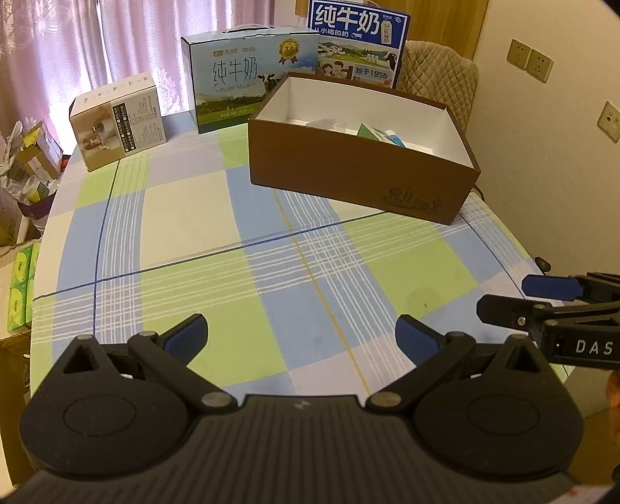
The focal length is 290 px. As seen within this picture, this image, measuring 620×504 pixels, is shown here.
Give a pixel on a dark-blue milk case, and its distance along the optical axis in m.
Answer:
(359, 43), 0.532 m

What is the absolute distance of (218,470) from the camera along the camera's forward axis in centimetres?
3.8

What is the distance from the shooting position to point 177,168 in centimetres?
47.7

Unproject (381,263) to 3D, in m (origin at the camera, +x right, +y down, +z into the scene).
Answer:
(0.106, 0.022, 0.381)

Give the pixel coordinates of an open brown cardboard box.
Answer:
[360,178]

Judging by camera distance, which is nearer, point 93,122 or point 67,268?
point 67,268

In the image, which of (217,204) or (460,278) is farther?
(217,204)

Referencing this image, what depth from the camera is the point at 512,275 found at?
1.239ft

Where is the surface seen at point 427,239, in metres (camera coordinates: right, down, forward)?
(0.191, -0.012, 0.414)

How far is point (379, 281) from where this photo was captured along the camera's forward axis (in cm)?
36.1

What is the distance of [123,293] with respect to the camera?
0.317m

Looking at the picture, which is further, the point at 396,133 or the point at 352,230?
the point at 396,133

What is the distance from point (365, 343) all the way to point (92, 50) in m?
1.566

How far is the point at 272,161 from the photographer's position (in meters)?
0.414

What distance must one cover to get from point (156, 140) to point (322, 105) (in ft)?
1.172

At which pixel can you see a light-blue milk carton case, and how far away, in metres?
[247,81], 0.510 metres

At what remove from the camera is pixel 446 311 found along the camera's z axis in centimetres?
33.6

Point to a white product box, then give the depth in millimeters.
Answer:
(120, 122), 431 millimeters

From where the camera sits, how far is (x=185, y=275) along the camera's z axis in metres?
0.345

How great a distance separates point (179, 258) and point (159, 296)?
61 mm

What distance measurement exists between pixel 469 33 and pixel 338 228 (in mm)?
915
